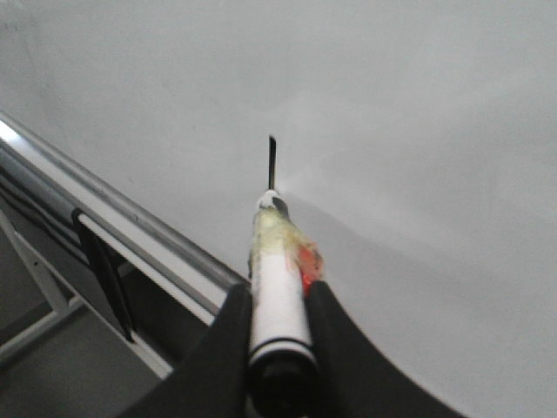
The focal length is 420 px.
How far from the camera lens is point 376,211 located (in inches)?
6.85

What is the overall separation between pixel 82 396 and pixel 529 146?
1.287 metres

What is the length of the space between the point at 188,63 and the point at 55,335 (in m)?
1.316

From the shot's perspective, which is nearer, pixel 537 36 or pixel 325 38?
pixel 537 36

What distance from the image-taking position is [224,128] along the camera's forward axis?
21.4cm

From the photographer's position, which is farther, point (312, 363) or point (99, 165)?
point (99, 165)

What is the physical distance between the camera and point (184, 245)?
0.325m

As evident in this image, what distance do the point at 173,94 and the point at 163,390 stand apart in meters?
0.187

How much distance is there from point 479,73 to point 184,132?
163 millimetres

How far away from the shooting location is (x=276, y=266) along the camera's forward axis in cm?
11.5

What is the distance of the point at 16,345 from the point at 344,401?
4.519ft

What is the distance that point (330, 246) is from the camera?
207 mm

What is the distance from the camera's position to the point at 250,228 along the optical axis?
247 millimetres

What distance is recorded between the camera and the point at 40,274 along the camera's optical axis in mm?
1121

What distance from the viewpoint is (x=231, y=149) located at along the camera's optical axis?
220mm

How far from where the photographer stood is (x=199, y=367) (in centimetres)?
7.4

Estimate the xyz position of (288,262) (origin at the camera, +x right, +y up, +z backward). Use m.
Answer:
(0.002, -0.018, -0.119)

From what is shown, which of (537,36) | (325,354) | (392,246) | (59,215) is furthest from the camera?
(59,215)

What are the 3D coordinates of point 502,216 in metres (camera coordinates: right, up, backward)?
(0.072, -0.005, -0.139)

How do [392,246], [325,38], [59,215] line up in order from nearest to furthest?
[325,38]
[392,246]
[59,215]

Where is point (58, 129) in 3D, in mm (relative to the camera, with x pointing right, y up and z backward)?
(-200, 63, -384)
